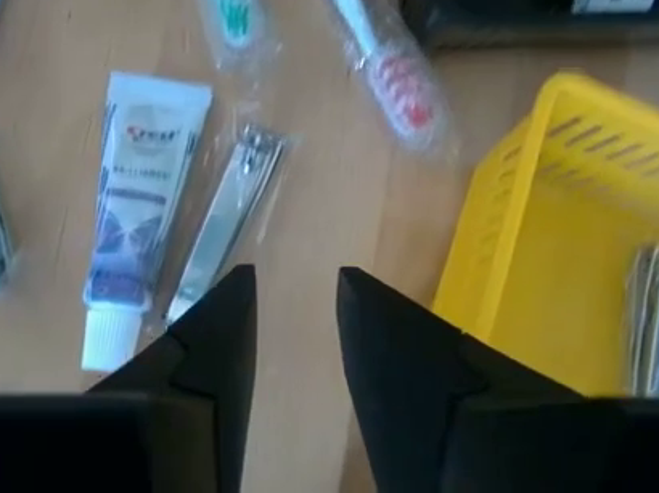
Q: If the yellow basket near x=577, y=219 gets towed away from the middle of the image, which side goes last, right or left?
A: Left.
Q: Which side of the frame, left or right, is free of the nail clipper near x=224, y=219?
A: Right.
Q: If you stood beside the camera facing the same way as the lens, which side is the nail clipper near x=224, y=219 on, left or right?
A: Left.
